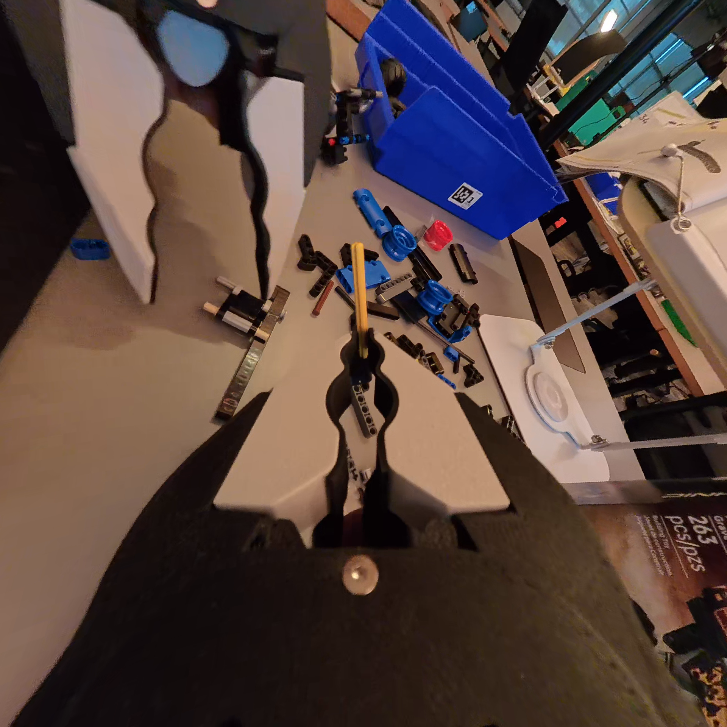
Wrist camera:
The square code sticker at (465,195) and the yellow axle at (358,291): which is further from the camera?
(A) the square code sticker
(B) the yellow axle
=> A
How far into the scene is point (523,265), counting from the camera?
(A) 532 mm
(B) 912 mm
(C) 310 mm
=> A
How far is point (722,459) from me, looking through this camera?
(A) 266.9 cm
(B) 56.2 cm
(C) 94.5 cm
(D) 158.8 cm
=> C
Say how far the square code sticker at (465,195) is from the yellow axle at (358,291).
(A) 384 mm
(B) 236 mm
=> A
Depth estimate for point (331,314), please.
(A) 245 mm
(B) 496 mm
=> A
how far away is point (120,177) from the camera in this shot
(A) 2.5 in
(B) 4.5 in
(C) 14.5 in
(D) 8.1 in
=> B
